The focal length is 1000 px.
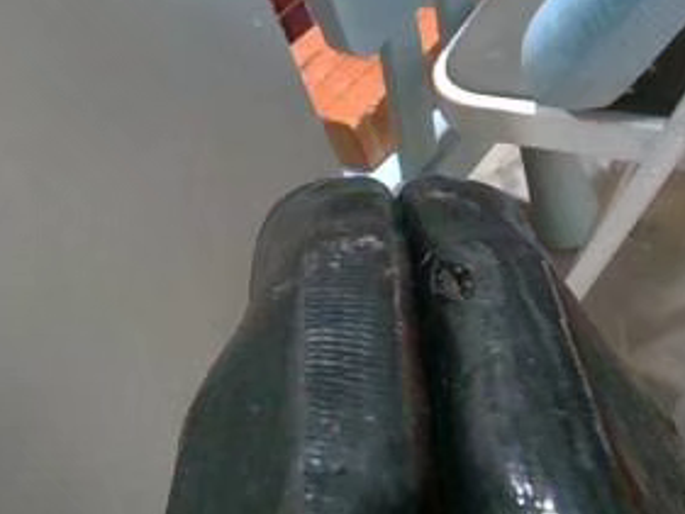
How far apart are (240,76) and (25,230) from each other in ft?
0.558

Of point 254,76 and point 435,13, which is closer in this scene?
point 254,76

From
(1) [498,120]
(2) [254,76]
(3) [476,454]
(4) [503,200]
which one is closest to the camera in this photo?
(3) [476,454]

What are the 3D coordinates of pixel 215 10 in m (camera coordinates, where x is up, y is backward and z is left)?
(0.143, -0.563, 0.073)

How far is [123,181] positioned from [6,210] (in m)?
0.072

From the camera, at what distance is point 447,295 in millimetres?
68

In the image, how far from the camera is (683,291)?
106.8 cm

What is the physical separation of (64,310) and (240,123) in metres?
0.160

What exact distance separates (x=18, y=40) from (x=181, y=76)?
0.356 ft

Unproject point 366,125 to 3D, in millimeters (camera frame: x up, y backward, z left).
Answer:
(122, -904, -22)

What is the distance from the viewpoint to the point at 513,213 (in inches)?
3.71

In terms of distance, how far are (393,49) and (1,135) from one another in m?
0.430

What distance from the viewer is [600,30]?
0.601 m

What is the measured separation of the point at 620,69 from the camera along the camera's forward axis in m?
0.622

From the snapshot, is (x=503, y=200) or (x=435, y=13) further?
(x=435, y=13)

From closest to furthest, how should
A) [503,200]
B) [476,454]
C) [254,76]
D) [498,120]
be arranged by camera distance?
1. [476,454]
2. [503,200]
3. [254,76]
4. [498,120]

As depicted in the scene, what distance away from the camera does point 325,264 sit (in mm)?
70

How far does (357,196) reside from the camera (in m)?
0.083

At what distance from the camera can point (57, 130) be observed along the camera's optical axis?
488 mm

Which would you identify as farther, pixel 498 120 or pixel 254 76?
pixel 498 120

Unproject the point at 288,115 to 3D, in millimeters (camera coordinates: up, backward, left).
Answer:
(92, -633, 35)

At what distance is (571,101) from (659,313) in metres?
0.446

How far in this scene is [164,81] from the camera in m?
0.539
